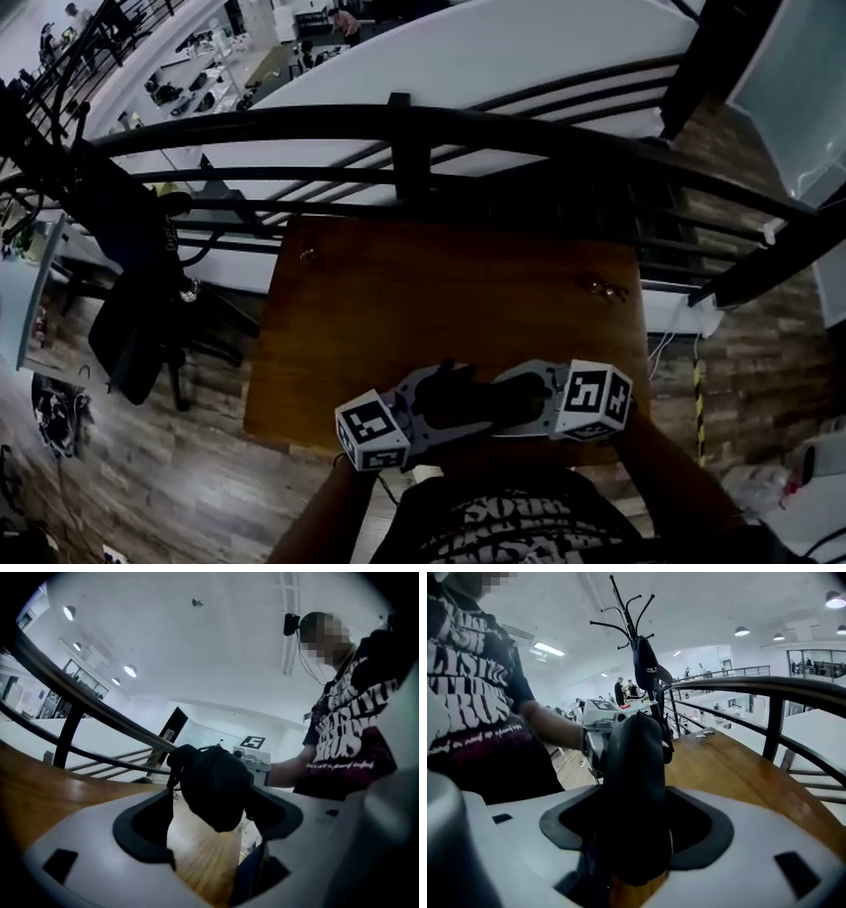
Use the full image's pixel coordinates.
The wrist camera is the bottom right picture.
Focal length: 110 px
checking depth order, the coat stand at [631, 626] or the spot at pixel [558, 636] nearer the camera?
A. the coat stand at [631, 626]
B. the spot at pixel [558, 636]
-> A
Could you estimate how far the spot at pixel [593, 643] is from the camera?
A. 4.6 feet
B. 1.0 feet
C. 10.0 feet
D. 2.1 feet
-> C
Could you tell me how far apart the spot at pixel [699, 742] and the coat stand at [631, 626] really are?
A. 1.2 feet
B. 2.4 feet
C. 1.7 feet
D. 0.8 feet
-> B
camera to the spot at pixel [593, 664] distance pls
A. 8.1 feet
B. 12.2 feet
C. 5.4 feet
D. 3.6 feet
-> B
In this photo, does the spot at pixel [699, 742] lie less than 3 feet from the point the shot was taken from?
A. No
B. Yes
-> B
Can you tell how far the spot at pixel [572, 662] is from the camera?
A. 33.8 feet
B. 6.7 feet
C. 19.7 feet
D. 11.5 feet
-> D
